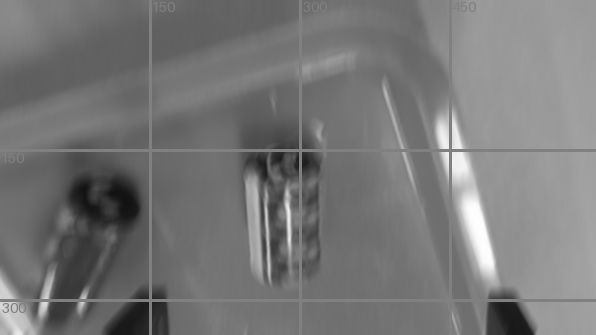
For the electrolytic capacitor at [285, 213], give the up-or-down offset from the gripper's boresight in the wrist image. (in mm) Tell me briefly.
It's 21 millimetres up.
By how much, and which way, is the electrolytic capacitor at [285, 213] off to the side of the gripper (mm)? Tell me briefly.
About 20 millimetres left, I think.
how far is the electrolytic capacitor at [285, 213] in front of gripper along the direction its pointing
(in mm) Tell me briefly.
About 49 millimetres along the axis.
